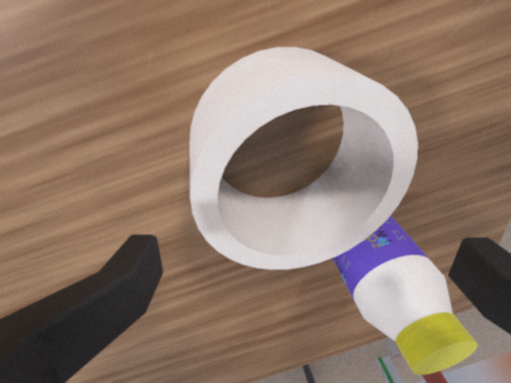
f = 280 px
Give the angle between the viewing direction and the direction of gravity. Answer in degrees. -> 38
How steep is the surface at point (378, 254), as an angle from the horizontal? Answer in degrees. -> 90
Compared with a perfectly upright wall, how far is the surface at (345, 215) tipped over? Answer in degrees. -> 0
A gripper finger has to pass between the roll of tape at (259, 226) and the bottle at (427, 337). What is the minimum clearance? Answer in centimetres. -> 1.1
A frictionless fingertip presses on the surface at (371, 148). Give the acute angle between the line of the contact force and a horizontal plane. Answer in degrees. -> 0
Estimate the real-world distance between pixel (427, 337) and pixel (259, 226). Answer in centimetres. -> 8.9
